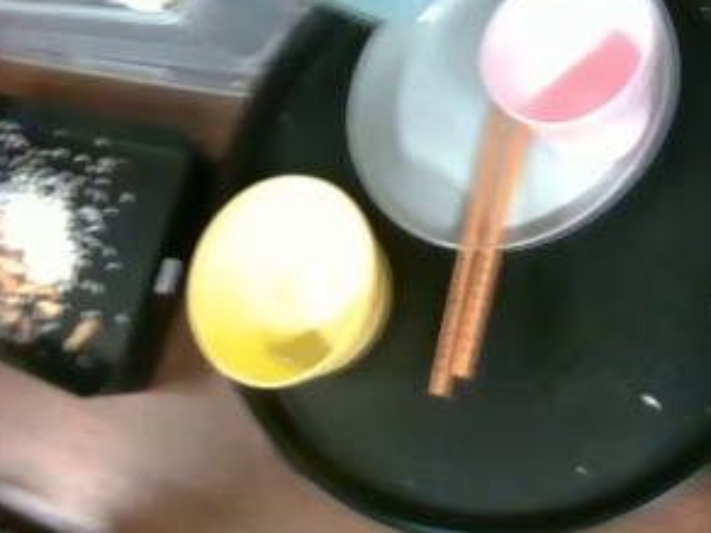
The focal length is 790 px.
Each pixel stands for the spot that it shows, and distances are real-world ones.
The straight-line distance between the spot at pixel <37, 154> and the spot at pixel <327, 393> is 0.331 m.
In camera coordinates, the spot at pixel <327, 393> has a depth of 0.468 m.
The spot at pixel <437, 495> is at a depth of 0.420 m.
The estimated depth of the spot at pixel <127, 344> from the camera is 0.504 m.
A string stretched from the spot at pixel <354, 383> to the spot at pixel <410, 505> would measure 0.077 m.
Along the camera's viewing axis, the spot at pixel <37, 154> is 0.638 m out.
